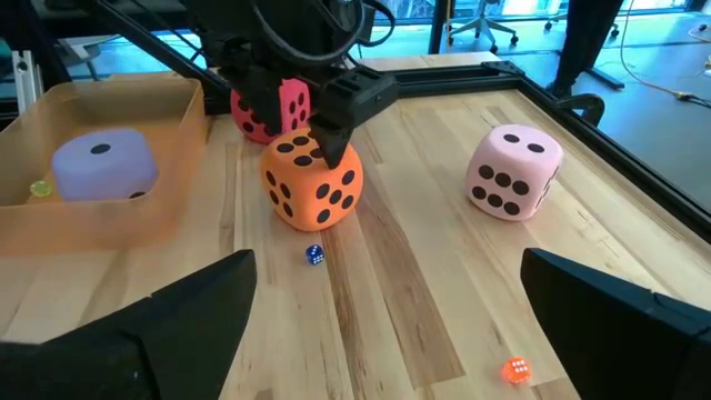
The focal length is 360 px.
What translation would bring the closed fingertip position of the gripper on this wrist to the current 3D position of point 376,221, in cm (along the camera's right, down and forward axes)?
(0.4, 0.7, 28.7)

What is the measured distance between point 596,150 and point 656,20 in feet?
15.124

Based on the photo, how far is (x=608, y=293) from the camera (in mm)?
75

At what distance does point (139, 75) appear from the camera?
25.74 inches

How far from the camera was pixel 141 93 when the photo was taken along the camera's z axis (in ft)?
1.644

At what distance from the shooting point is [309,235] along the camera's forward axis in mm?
379

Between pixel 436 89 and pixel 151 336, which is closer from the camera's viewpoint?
pixel 151 336

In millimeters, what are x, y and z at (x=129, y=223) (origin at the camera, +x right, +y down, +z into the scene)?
(-222, 25, 337)

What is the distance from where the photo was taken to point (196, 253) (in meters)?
0.355

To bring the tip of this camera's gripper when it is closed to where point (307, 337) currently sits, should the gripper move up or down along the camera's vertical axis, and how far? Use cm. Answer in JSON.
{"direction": "down", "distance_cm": 9.6}

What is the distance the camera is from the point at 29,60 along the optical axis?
1.450ft

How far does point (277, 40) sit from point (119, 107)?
387mm

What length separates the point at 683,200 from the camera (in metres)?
0.408

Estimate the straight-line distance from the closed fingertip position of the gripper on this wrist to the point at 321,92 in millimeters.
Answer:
176

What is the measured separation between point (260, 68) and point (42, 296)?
0.920 feet

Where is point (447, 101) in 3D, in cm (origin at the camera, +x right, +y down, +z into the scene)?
(14.3, -16.5, 61.2)

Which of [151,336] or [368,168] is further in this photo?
[368,168]

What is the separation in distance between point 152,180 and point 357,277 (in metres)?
0.222

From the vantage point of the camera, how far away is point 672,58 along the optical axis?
3.144m

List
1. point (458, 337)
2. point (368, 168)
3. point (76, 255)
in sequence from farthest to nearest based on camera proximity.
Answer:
1. point (368, 168)
2. point (76, 255)
3. point (458, 337)

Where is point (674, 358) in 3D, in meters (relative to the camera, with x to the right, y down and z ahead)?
(0.054, 0.028, 0.061)

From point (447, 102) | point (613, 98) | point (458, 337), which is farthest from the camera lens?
point (613, 98)

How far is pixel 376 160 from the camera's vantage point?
481mm

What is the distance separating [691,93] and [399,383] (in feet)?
11.424

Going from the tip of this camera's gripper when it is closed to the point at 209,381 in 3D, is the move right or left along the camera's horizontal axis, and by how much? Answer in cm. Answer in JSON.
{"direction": "left", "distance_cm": 4.5}

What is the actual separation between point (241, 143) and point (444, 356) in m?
0.378
